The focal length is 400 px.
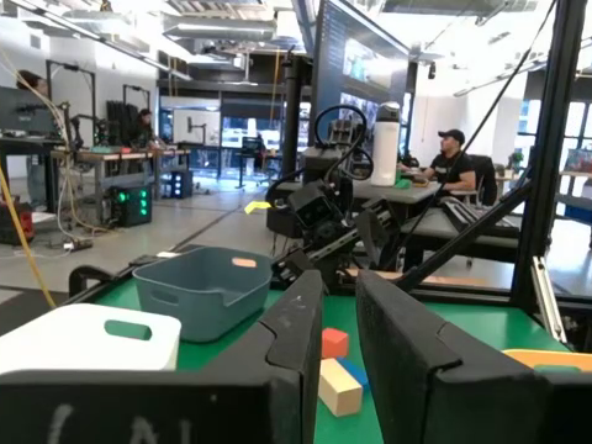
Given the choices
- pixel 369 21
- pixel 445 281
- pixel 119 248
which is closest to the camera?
pixel 445 281

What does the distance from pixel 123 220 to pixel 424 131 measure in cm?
369.9

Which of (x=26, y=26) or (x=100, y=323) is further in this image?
(x=26, y=26)

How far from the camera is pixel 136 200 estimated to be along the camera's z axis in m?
4.446

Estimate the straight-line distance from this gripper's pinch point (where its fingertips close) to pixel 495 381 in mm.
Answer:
68

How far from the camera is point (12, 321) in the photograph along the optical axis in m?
2.197

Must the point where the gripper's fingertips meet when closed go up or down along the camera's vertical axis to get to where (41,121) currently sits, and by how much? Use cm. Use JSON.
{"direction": "up", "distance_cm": 95.6}

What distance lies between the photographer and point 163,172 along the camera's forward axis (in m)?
5.404

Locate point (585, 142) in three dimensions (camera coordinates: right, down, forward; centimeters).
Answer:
(344.4, -94.8, 468.3)

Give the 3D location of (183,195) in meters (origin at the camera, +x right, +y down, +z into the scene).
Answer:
(-1.552, -0.365, 5.527)

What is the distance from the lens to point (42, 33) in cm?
469.6

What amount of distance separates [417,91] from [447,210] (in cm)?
408.8

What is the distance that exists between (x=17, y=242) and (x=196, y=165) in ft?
7.847

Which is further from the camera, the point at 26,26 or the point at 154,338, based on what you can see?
the point at 26,26

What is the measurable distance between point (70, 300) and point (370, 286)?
608 millimetres

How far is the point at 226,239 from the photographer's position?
4.060 m

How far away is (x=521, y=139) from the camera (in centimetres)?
470.4

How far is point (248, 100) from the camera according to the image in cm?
525.3

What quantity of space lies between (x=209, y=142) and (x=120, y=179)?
1.327 metres

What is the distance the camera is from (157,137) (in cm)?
523.1

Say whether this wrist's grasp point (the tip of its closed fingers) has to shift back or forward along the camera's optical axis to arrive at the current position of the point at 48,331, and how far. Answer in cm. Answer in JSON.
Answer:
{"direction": "forward", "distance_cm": 27.8}

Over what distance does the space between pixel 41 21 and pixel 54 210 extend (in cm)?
227.2

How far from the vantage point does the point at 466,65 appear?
4.709 meters

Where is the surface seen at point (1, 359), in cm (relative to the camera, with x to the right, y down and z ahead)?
(-25.2, 11.8, 34.1)

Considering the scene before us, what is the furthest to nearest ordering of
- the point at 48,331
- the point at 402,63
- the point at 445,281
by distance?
1. the point at 402,63
2. the point at 445,281
3. the point at 48,331

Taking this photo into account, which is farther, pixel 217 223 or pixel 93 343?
pixel 217 223

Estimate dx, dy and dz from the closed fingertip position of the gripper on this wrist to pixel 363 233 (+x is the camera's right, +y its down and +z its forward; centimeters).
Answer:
(7.8, -0.4, 42.1)
